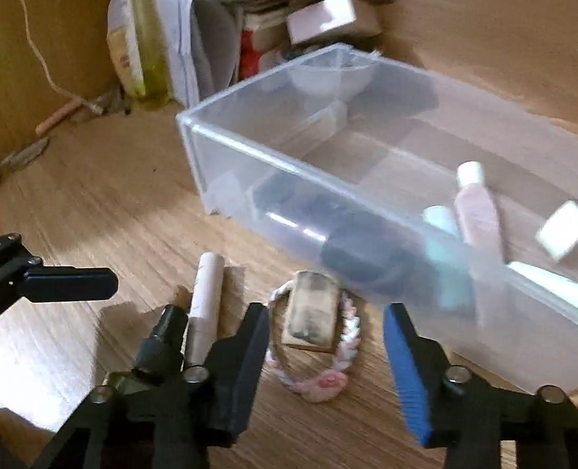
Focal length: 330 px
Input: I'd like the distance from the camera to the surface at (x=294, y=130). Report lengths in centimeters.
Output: 24.8 cm.
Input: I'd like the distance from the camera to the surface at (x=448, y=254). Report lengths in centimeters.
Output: 10.8 cm.
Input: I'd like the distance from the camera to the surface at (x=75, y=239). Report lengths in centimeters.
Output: 22.0 cm.
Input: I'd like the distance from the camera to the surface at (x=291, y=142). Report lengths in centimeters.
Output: 25.0 cm.
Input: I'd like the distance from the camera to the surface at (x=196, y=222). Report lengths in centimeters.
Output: 22.5 cm.
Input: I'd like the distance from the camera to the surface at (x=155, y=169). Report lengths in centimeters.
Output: 27.1 cm.
